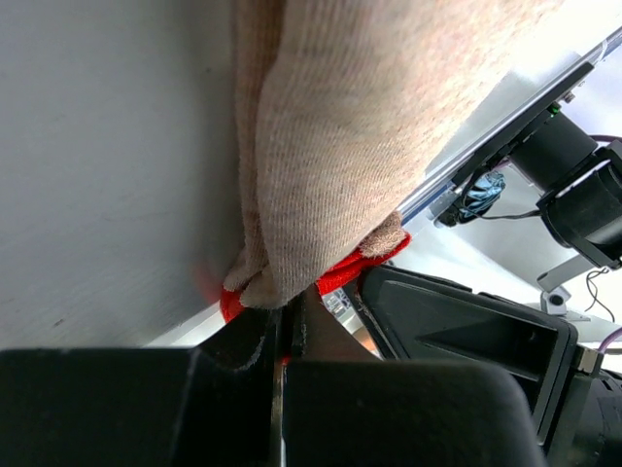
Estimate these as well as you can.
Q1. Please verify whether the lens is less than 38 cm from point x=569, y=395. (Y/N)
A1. Y

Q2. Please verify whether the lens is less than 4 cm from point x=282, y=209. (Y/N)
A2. N

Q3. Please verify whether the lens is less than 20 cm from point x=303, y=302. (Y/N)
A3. Y

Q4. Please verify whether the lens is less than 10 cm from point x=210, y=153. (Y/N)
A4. Y

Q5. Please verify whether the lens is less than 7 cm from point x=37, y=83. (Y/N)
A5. Y

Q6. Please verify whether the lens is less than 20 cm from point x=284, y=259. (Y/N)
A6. Y

